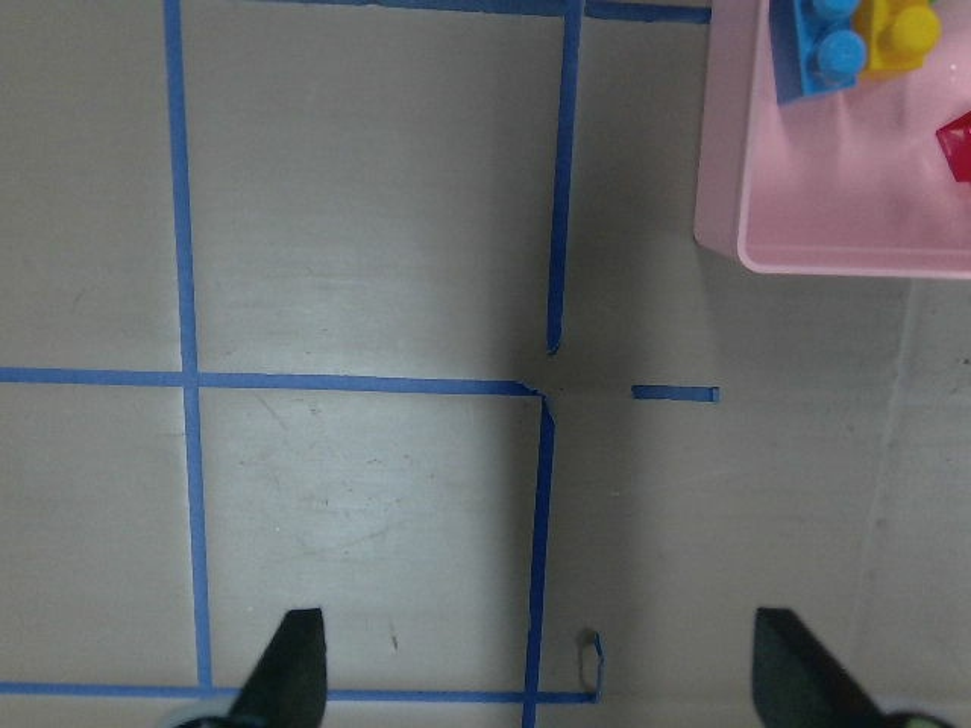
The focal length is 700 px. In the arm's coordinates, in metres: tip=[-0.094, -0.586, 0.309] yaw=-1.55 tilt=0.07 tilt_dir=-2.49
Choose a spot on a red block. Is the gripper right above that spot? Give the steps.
Red block: pixel (949, 132)
Where the gripper would land: (492, 373)
Error right in the picture ≈ 0.292 m
Error up in the picture ≈ 0.149 m
Picture right, in the arm's axes = (cos(yaw), sin(yaw)) = (cos(-1.55), sin(-1.55)) = (0.021, -1.000)
Picture up, in the arm's axes = (-sin(yaw), cos(yaw)) = (1.000, 0.021)
Move = error right × picture right + error up × picture up = 0.292 × (0.021, -1.000) + 0.149 × (1.000, 0.021) = (0.155, -0.289) m
New position = tip + move = (-0.094, -0.586) + (0.155, -0.289) = (0.061, -0.875) m
Distance to move = √(0.155² + (-0.289)²) = 0.328 m
Lined up (within 0.02 m)? 0.328 ≥ 0.02, so no
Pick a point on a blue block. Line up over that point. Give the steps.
Blue block: pixel (817, 49)
Where the gripper would land: (492, 373)
Error right in the picture ≈ 0.183 m
Error up in the picture ≈ 0.188 m
Picture right, in the arm's axes = (cos(yaw), sin(yaw)) = (cos(-1.55), sin(-1.55)) = (0.021, -1.000)
Picture up, in the arm's axes = (-sin(yaw), cos(yaw)) = (1.000, 0.021)
Move = error right × picture right + error up × picture up = 0.183 × (0.021, -1.000) + 0.188 × (1.000, 0.021) = (0.192, -0.179) m
New position = tip + move = (-0.094, -0.586) + (0.192, -0.179) = (0.098, -0.765) m
Distance to move = √(0.192² + (-0.179)²) = 0.262 m
Lined up already (within 0.02 m)? 0.262 ≥ 0.02, so no
